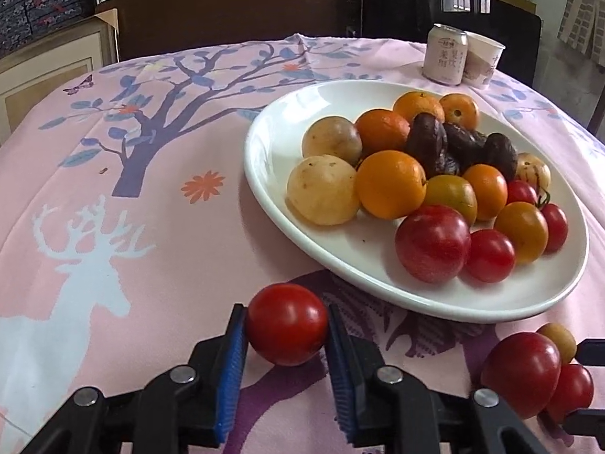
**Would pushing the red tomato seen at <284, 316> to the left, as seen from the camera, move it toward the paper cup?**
no

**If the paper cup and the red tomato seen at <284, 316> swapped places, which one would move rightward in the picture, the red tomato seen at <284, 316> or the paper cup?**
the red tomato

